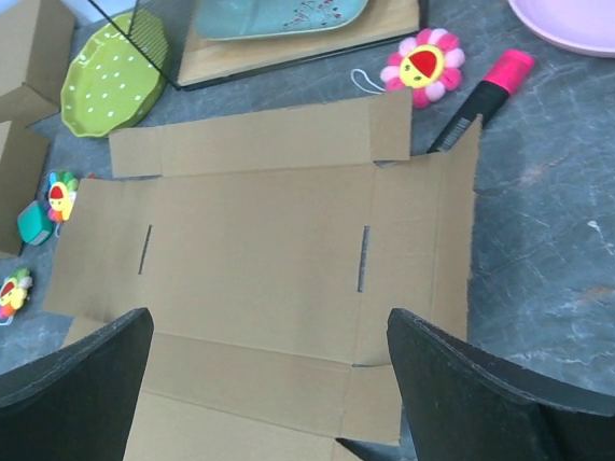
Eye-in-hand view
Could you estimate how far the marker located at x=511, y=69 is from the camera (mm)? Digits only. Answer: 335
How big is the sideways gap from the hand to the marker, and which way (mm)? Digits only. Positive means right. Answer: 195
Test item: indicate whether the flower toy located at x=428, y=59 is located left or right of the gripper. Answer: right
Lateral offset direction of the round pink plate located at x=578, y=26 relative to the TCP: left or right? Answer: right
Along the gripper's axis, how far is the flower toy located at x=428, y=59 ahead of the jaws (mm)? Digits only. Answer: 290
